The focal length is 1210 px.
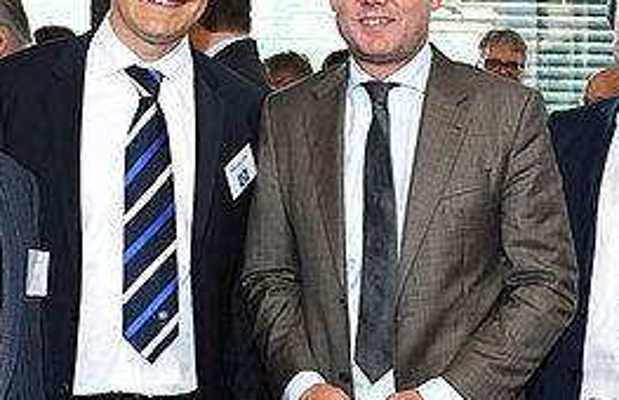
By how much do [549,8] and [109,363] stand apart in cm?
537

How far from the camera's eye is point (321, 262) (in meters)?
2.46

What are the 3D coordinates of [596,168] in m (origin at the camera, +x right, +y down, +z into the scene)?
(0.64, -0.07, 2.65)

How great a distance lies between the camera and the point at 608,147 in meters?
2.66

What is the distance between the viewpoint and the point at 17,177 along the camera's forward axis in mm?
2246

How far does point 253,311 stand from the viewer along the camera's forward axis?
256 cm

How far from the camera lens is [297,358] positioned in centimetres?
245

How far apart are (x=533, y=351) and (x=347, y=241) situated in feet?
1.43

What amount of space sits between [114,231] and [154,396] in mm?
348

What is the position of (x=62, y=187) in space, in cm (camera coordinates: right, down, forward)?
(-50, -2, 249)

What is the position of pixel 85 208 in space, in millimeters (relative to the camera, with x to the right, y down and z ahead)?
(-455, 18, 2508)

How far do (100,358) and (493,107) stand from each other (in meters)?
0.94

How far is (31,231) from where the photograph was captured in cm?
221

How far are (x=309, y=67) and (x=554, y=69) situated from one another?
218 centimetres

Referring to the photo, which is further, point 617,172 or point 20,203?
point 617,172

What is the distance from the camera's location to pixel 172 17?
257 cm

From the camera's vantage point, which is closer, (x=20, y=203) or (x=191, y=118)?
(x=20, y=203)

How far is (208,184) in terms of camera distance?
2.58 meters

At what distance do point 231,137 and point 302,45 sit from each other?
4.72 m

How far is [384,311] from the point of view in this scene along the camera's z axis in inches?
94.5
